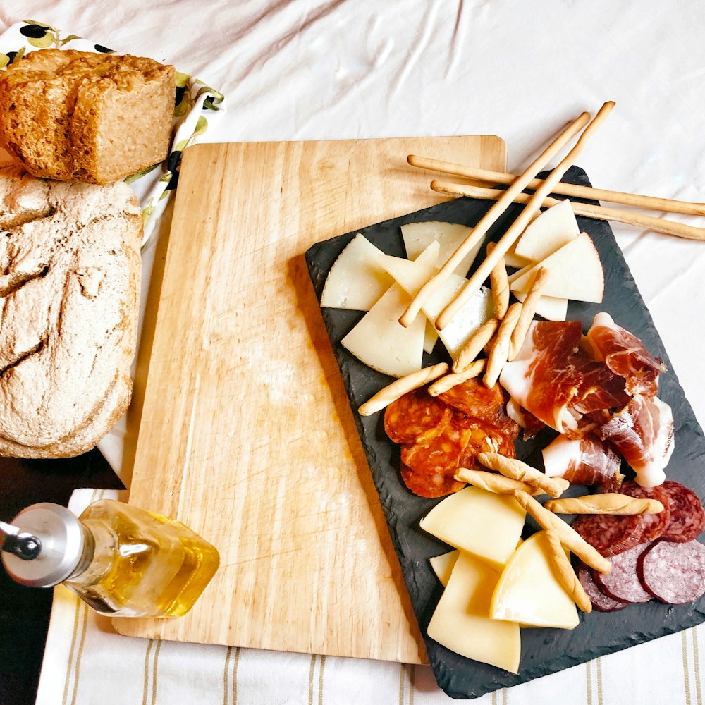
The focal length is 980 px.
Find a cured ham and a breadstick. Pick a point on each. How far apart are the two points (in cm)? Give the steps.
Cured ham: at (560, 377), depth ~ 64.8 cm
Breadstick: at (516, 225), depth ~ 69.0 cm
Difference in the image plane ~ 10.8 cm
Depth difference = 69.0 - 64.8 = 4.2 cm
Total distance = sqrt(difference in the image plane**2 + depth difference**2) = sqrt(10.8**2 + 4.2**2) = 11.6 cm
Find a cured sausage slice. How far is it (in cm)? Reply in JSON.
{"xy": [435, 462], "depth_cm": 65.2}
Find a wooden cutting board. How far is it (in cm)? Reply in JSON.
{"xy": [276, 397], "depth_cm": 70.5}
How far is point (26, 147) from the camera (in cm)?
68.3
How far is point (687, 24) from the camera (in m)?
0.776
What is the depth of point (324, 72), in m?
0.804
